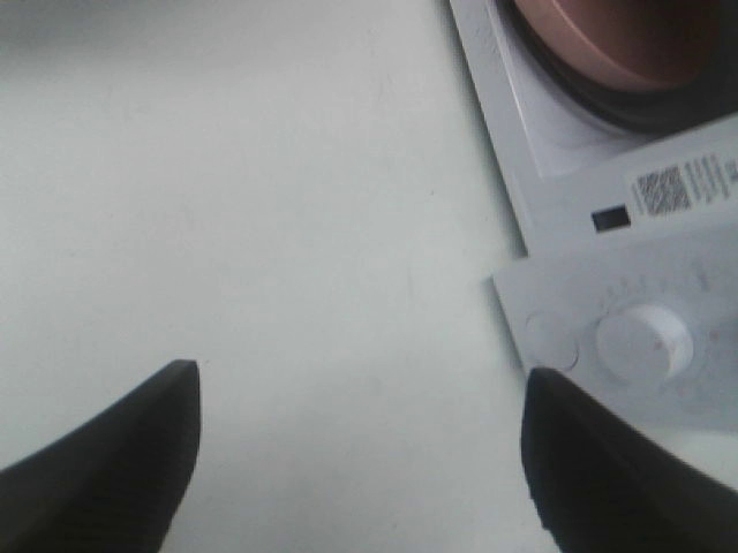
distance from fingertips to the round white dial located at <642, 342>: 8 inches
